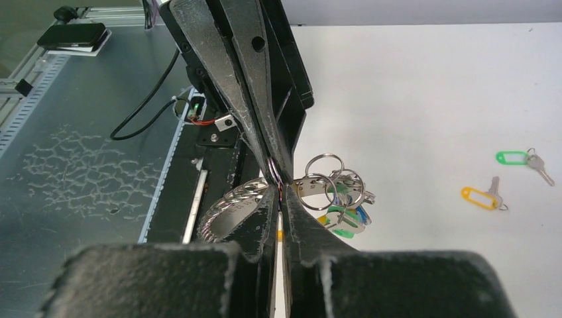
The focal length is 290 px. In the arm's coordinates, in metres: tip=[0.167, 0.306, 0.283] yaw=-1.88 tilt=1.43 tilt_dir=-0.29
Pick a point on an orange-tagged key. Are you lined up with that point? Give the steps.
Orange-tagged key: pixel (476, 197)
Where the gripper would land if lowered straight down: (306, 275)
Offset right in the picture ≈ 0.258 m
Offset up in the picture ≈ 0.102 m
Picture right, in the arm's axes = (cos(yaw), sin(yaw)) = (cos(-1.88), sin(-1.88)) = (-0.304, -0.953)
Picture up, in the arm's axes = (-sin(yaw), cos(yaw)) = (0.953, -0.304)
Move = offset right * picture right + offset up * picture up = 0.258 * (-0.304, -0.953) + 0.102 * (0.953, -0.304) = (0.019, -0.277) m
Goal = tip + move = (0.167, 0.306) + (0.019, -0.277) = (0.186, 0.029) m
Length of the move = sqrt(0.019^2 + (-0.277)^2) = 0.278 m
Lined up (within 0.02 m)? 0.278 >= 0.02, so no
